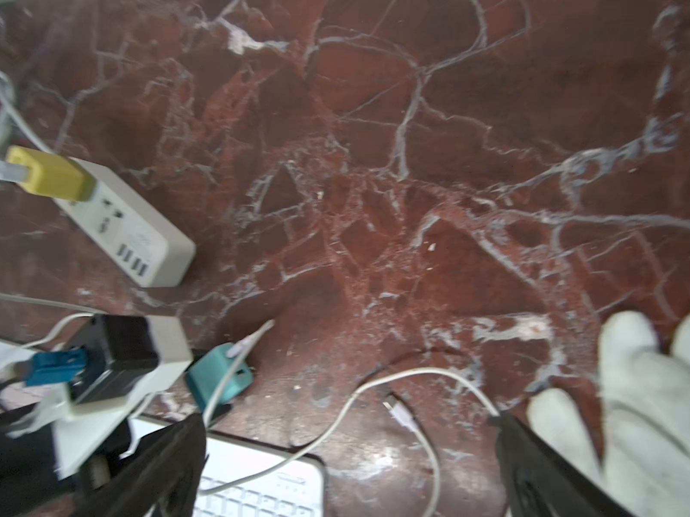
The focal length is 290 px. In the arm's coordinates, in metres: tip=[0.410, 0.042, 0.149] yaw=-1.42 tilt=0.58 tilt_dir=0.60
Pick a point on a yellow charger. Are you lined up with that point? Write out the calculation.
Yellow charger: pixel (57, 178)
Where the gripper would land: (397, 338)
Offset right in the image ≈ -0.287 m
Offset up in the image ≈ 0.122 m
Image right, in the arm's axes = (cos(yaw), sin(yaw)) = (cos(-1.42), sin(-1.42)) = (0.150, -0.989)
Image up, in the arm's axes = (-sin(yaw), cos(yaw)) = (0.989, 0.150)
Move = offset right × image right + offset up × image up = -0.287 × (0.150, -0.989) + 0.122 × (0.989, 0.150) = (0.078, 0.302) m
New position = tip + move = (0.410, 0.042) + (0.078, 0.302) = (0.488, 0.344) m
Distance to move = √(0.078² + 0.302²) = 0.312 m
Lined up (within 0.02 m)? 0.312 ≥ 0.02, so no
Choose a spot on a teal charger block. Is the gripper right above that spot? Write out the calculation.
Teal charger block: pixel (204, 375)
Where the gripper would land: (397, 338)
Offset right in the image ≈ -0.164 m
Offset up in the image ≈ -0.037 m
Image right, in the arm's axes = (cos(yaw), sin(yaw)) = (cos(-1.42), sin(-1.42)) = (0.150, -0.989)
Image up, in the arm's axes = (-sin(yaw), cos(yaw)) = (0.989, 0.150)
Move = offset right × image right + offset up × image up = -0.164 × (0.150, -0.989) + (-0.037) × (0.989, 0.150) = (-0.061, 0.157) m
New position = tip + move = (0.410, 0.042) + (-0.061, 0.157) = (0.349, 0.199) m
Distance to move = √((-0.061)² + 0.157²) = 0.168 m
Lined up (within 0.02 m)? 0.168 ≥ 0.02, so no
